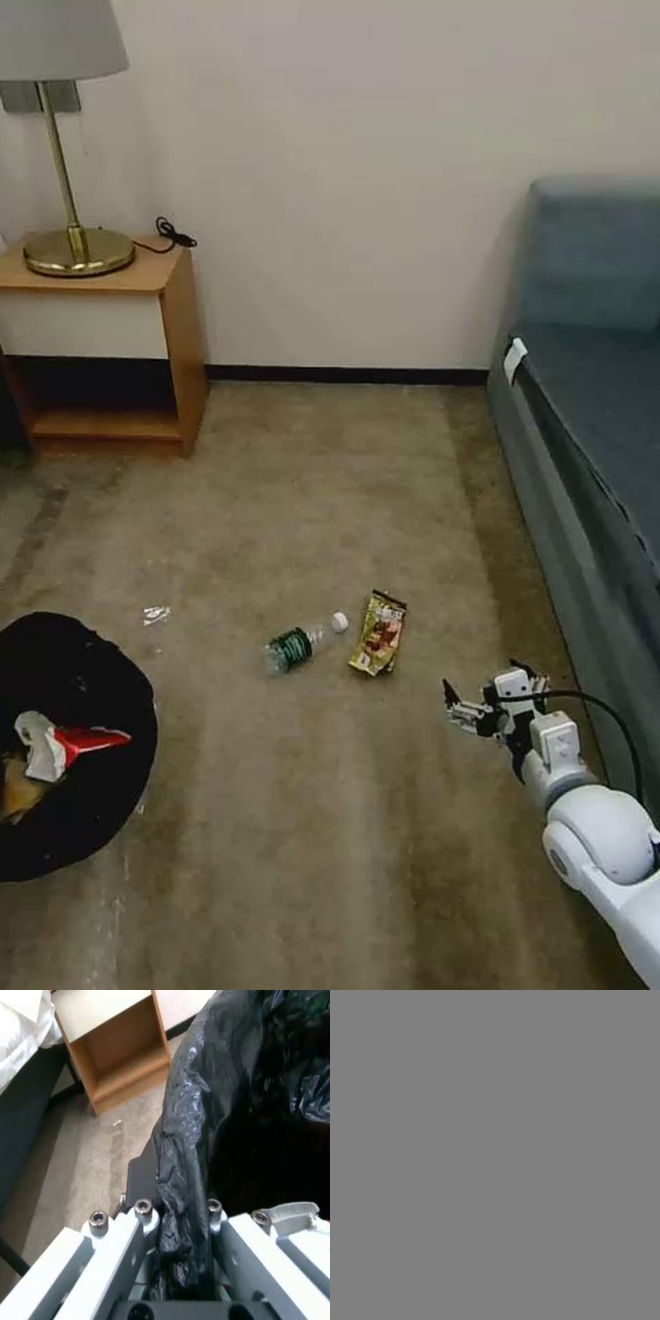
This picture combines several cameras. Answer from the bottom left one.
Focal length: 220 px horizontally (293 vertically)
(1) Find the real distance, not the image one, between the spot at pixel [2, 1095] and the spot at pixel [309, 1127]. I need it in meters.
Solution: roughly 0.670 meters
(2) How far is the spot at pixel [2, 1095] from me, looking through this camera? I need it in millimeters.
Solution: About 561 millimeters.
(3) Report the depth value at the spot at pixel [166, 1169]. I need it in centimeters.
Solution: It's 9.7 centimeters away.
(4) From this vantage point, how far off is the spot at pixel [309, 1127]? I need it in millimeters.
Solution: It's roughly 197 millimeters from the lens.
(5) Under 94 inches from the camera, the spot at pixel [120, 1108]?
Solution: yes
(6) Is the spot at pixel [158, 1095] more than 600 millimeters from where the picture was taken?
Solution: yes
